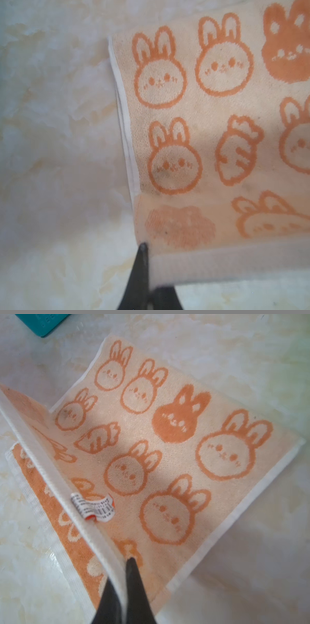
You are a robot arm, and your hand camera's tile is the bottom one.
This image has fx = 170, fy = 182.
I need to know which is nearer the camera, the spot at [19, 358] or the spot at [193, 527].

spot at [193, 527]

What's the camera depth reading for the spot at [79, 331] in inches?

11.4

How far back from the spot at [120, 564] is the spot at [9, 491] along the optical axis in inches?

4.7

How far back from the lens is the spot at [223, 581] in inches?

6.1

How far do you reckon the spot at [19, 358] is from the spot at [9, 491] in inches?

10.0

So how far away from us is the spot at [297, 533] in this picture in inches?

6.4

